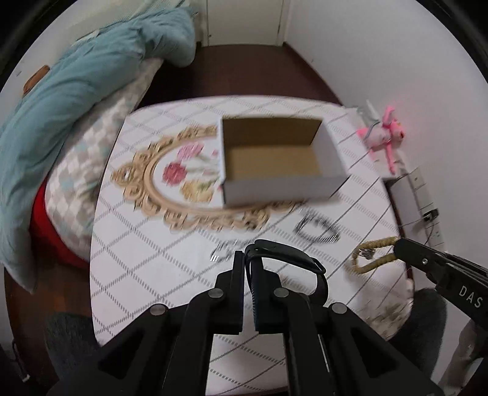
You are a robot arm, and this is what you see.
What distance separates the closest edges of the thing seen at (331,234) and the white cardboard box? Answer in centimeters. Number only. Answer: 2
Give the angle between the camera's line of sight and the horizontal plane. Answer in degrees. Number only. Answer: 64
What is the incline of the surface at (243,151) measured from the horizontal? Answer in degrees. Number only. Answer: 5
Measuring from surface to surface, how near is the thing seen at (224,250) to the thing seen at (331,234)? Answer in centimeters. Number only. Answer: 6
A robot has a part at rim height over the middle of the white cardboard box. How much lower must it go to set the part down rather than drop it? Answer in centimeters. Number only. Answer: 6
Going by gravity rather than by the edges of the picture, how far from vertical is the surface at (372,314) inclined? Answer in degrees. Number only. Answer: 90
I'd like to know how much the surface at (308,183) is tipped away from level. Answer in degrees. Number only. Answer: 90
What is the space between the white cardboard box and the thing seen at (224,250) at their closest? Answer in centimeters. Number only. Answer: 5
